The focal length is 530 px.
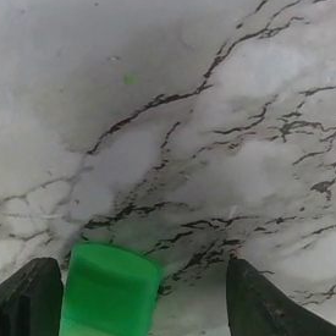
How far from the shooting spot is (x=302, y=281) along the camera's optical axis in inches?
5.84

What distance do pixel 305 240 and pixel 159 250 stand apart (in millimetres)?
41

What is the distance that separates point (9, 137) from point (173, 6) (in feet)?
0.186

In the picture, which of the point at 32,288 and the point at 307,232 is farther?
the point at 307,232

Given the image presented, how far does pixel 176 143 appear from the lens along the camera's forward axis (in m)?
0.141

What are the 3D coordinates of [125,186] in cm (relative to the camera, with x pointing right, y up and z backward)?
(-1.2, -0.5, -14.7)

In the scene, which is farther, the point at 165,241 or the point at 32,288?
the point at 165,241

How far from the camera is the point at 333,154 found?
0.448 ft

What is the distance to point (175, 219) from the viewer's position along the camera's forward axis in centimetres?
14.8

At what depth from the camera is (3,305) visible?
103 mm

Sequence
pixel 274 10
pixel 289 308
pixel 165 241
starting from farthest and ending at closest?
pixel 165 241 > pixel 274 10 > pixel 289 308

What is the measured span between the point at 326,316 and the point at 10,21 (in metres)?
0.118

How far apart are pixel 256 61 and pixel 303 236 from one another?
0.049 meters

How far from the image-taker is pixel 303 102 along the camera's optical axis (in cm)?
13.4

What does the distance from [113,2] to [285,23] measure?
0.137ft

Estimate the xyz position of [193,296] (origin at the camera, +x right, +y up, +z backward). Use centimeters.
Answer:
(0.8, -3.8, -15.4)

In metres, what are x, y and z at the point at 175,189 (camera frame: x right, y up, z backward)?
(0.002, -0.006, -0.145)

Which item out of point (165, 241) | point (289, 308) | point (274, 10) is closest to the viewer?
point (289, 308)

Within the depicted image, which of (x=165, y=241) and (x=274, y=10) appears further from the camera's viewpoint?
(x=165, y=241)

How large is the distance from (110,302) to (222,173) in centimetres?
4.6

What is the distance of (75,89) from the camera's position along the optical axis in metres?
0.140

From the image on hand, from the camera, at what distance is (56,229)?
153 mm

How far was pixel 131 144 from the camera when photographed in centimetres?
14.3
